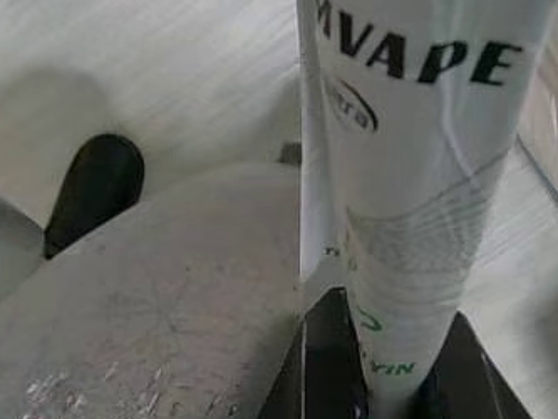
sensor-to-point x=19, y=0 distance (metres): 0.627
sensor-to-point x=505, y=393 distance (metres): 0.077
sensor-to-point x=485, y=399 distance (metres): 0.074
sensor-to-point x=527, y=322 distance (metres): 0.618
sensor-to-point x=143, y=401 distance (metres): 0.107
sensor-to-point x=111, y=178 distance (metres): 0.638
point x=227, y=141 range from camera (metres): 0.625
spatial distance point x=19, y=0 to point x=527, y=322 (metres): 0.546
